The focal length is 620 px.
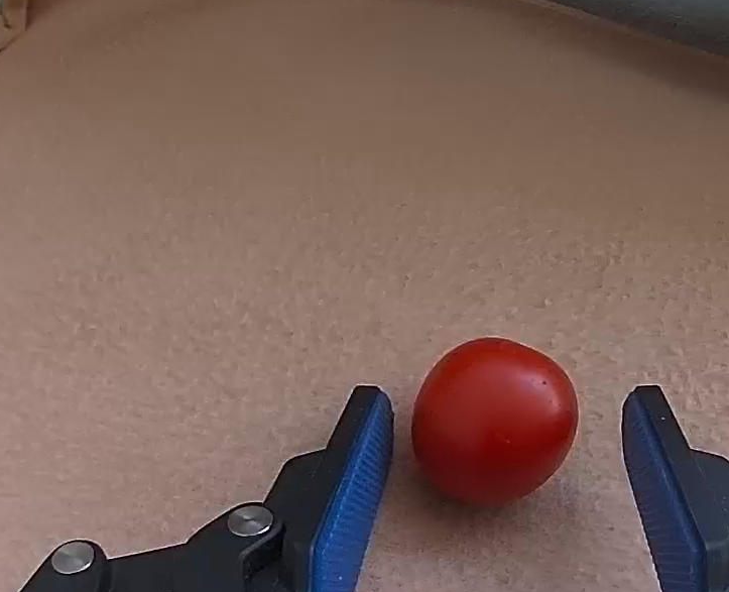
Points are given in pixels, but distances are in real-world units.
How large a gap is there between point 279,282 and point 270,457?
1.67 inches

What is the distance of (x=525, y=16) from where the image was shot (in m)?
0.217

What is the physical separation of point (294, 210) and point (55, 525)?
96mm

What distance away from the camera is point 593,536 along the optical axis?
116 millimetres

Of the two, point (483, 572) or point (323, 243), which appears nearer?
point (483, 572)

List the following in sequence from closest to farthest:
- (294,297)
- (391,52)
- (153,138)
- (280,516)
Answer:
(280,516) < (294,297) < (153,138) < (391,52)

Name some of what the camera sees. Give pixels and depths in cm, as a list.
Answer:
- large tomato (496, 420): 10.6 cm

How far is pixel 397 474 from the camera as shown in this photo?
0.123 m

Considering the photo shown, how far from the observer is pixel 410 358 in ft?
0.454

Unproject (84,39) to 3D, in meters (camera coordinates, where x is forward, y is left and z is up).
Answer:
(0.191, 0.104, 0.085)

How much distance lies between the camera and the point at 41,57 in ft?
0.607

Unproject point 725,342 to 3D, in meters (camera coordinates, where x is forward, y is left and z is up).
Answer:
(0.144, -0.094, -0.014)

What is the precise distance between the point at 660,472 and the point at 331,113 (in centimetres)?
13.7

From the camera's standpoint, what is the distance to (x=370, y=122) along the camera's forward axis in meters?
0.179

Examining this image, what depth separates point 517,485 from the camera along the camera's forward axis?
10.9cm

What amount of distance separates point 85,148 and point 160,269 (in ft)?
0.169

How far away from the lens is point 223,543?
0.079 meters

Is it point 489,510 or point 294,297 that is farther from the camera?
point 294,297
